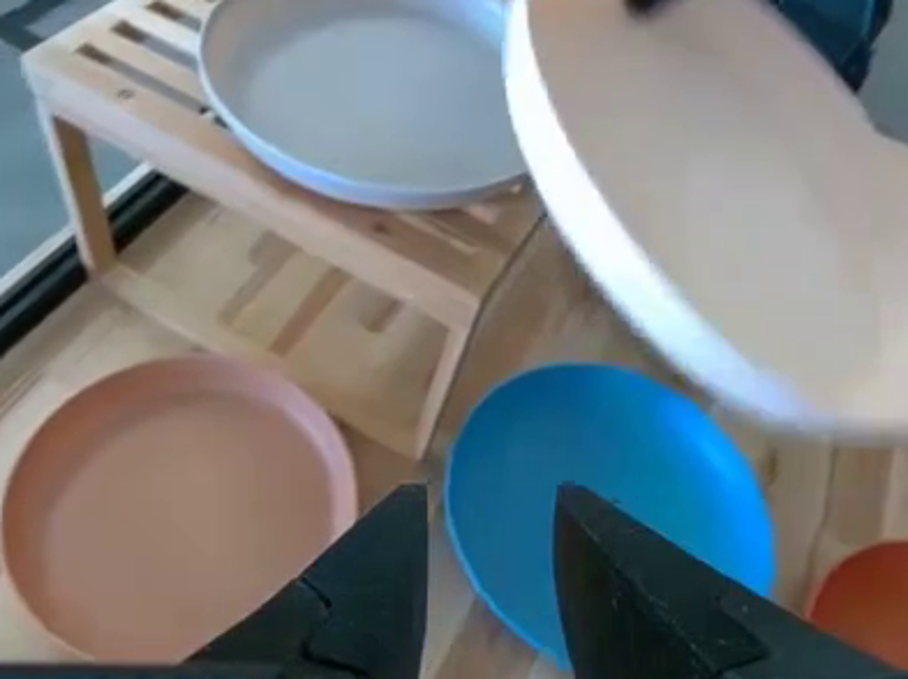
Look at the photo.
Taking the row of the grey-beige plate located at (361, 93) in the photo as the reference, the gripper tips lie below it.
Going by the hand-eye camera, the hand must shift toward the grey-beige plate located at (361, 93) up.
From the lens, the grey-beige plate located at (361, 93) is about 14.9 inches away.
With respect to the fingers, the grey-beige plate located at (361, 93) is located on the left.
